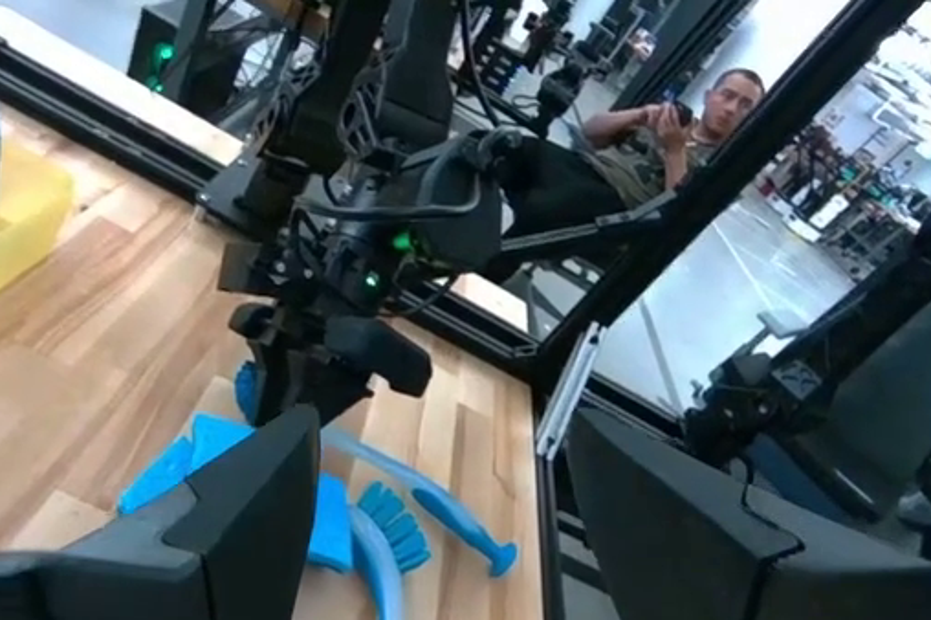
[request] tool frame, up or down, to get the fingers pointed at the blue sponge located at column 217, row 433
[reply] Down.
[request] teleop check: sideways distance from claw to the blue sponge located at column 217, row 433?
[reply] Left by 5.1 inches.
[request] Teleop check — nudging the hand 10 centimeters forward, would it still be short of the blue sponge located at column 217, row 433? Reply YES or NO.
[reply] YES.
